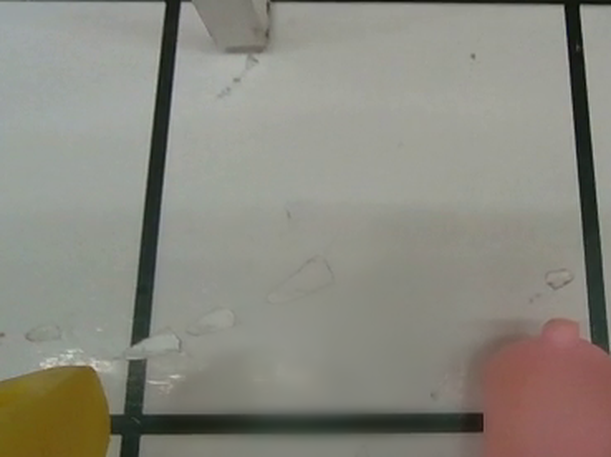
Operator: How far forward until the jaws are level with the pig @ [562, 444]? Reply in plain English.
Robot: That'd be 11 millimeters.
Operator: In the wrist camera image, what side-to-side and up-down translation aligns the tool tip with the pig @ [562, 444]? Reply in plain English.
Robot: 27 millimeters to the right and 22 millimeters down to line up with the pig @ [562, 444].
